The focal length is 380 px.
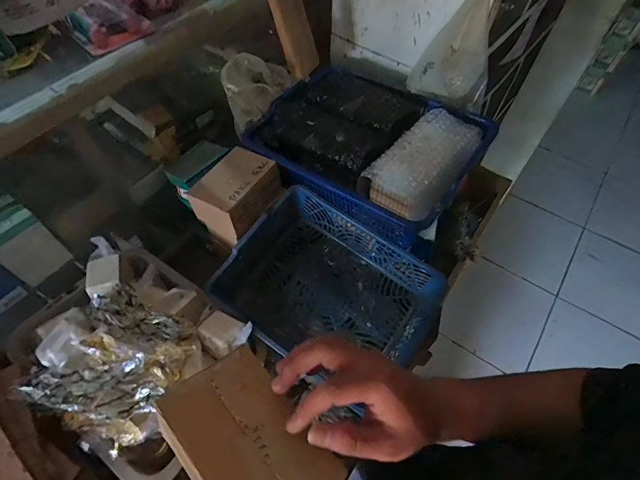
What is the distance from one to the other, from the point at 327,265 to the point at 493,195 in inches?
16.06

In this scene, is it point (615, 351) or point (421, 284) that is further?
point (615, 351)

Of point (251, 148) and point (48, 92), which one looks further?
point (251, 148)

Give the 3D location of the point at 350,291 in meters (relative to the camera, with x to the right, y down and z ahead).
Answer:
(0.050, 0.085, 0.627)

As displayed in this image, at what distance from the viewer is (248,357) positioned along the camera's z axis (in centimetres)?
31.4

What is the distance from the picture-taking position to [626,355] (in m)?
1.396

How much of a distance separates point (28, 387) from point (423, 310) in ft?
1.800

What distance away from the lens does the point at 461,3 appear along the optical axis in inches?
22.19

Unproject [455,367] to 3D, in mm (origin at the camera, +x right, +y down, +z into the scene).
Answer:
(495, 465, 1383)

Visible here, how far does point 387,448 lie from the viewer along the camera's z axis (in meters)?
0.269

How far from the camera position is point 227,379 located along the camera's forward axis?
0.979 feet

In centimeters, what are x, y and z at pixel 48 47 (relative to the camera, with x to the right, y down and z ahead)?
(-37.2, -26.4, 52.0)

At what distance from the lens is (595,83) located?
2261 millimetres

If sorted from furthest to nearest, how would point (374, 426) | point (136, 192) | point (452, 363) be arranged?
1. point (452, 363)
2. point (136, 192)
3. point (374, 426)

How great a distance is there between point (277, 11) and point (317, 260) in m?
0.388

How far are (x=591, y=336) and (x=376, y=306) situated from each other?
1226 mm

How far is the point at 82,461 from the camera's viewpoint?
46.4 cm

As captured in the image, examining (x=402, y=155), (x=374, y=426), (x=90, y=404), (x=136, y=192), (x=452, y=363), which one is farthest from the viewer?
(x=452, y=363)

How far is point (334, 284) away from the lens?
63.1 centimetres

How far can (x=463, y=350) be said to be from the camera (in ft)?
4.476

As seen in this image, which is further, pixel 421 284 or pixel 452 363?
pixel 452 363

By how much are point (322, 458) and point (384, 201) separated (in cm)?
40.6

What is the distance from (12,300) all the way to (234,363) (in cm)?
43.7
